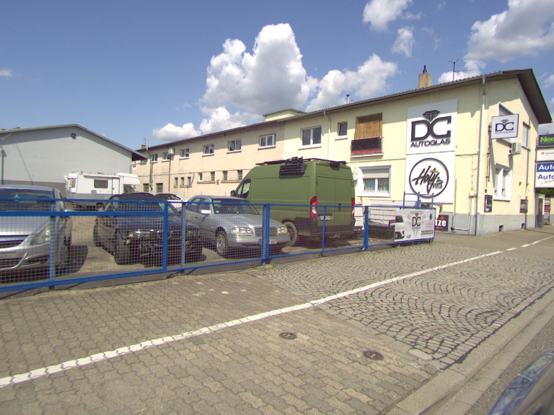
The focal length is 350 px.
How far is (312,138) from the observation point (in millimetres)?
24611

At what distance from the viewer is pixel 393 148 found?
20.3m

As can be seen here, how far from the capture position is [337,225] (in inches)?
355

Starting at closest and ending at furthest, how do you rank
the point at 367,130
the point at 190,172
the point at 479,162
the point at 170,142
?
1. the point at 479,162
2. the point at 367,130
3. the point at 190,172
4. the point at 170,142

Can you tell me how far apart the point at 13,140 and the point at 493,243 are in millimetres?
32813

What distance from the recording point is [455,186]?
18.0m

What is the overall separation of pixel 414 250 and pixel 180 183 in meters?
30.9

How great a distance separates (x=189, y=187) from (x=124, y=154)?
721 cm

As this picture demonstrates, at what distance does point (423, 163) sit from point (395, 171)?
5.52 ft

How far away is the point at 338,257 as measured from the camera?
8.70m

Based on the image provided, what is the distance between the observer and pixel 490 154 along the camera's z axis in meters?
17.2

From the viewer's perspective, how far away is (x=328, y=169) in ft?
33.7

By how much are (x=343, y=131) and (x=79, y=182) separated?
18.7 metres

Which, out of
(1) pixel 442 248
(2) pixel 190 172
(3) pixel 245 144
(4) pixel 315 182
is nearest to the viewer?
(4) pixel 315 182

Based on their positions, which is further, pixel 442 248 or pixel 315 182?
pixel 442 248

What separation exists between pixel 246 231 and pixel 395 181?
14459 mm

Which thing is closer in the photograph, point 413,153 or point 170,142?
point 413,153

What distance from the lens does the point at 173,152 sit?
3844 centimetres

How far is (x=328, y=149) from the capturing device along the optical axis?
77.0ft

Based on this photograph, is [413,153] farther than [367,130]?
No

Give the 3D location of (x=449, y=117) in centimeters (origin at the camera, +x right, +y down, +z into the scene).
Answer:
(865, -439, 1819)

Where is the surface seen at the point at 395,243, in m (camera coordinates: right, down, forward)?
(4.00, 1.18, 12.22)

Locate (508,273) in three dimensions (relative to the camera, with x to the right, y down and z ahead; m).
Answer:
(4.87, 1.35, 7.78)
